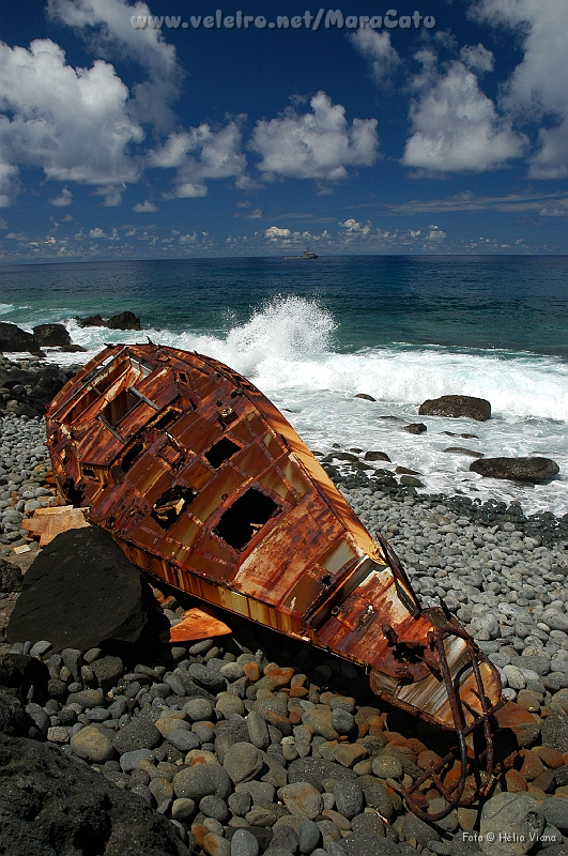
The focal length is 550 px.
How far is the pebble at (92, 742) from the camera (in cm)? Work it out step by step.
Endpoints: (76, 732), (109, 760)
True span ≈ 32.3 cm
Apparent span = √((109 - 76)² + (760 - 732)²) = 43 px
Depth = focal length × true span / apparent span = 550 × 32.3 / 43 = 413.1 cm
